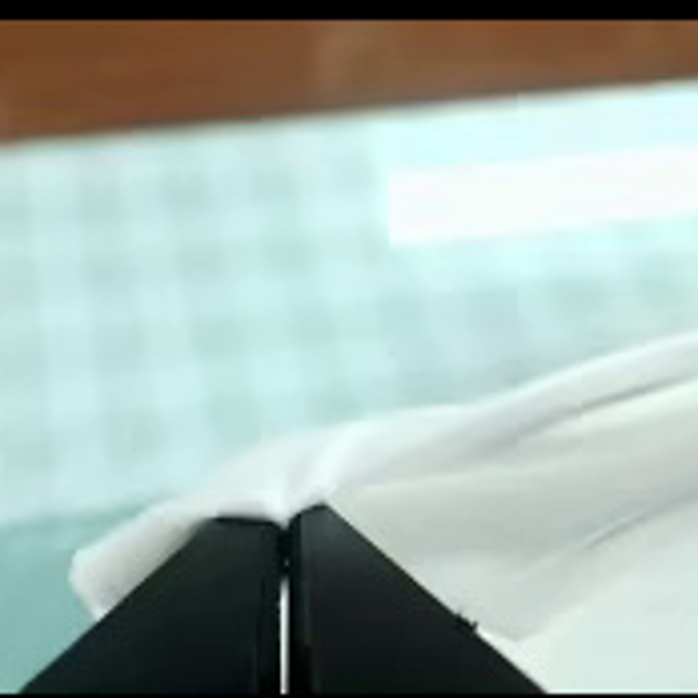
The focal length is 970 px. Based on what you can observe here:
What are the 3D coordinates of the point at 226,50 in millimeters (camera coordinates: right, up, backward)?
(-115, 282, -909)

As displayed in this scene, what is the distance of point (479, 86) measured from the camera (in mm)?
926

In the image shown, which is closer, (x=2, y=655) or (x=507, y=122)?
(x=2, y=655)

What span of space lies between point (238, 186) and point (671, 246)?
0.379 meters

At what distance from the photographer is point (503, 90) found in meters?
0.926

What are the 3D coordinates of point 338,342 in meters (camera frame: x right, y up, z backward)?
(-0.008, 0.005, -0.767)

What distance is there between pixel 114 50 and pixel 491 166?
0.364m

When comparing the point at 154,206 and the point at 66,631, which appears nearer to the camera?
the point at 66,631

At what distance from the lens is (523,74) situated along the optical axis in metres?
0.940

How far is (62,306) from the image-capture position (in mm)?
754

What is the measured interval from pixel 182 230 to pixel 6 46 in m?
0.263

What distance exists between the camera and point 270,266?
0.797 m

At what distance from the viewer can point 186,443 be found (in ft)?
2.317

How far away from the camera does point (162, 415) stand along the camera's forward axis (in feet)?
2.347

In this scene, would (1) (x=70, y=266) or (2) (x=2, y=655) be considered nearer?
(2) (x=2, y=655)

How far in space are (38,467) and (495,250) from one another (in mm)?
415

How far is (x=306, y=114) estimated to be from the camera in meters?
0.883

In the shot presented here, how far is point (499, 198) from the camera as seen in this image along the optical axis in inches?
33.99

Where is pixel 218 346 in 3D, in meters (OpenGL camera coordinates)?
(-0.102, 0.002, -0.752)

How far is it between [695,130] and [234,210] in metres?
0.447

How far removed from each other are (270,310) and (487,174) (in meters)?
0.247
